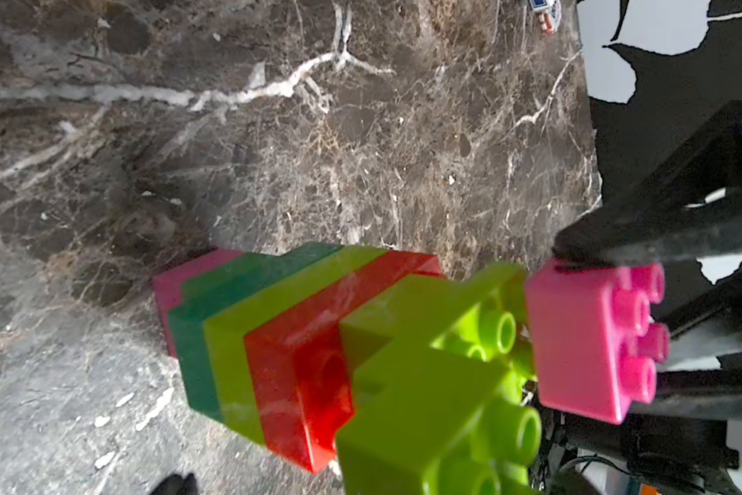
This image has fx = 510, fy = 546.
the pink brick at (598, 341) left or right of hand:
right
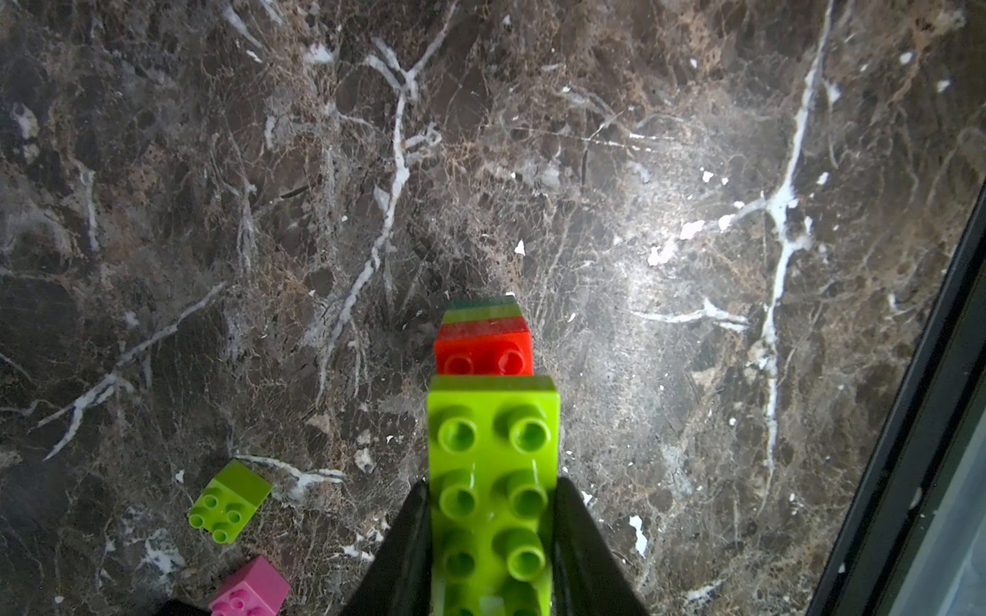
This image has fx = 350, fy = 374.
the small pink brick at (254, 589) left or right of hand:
left
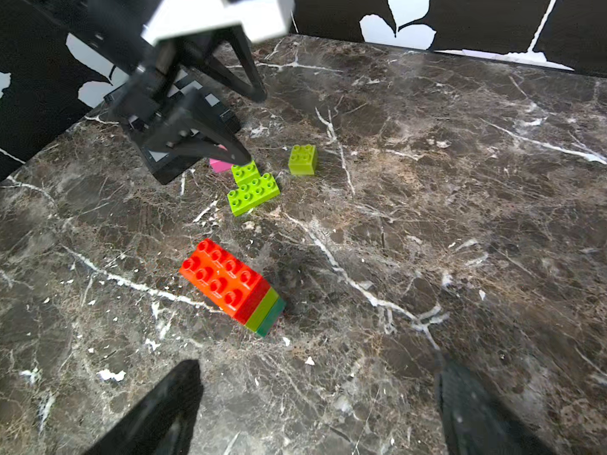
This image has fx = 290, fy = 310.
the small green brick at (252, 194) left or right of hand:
left
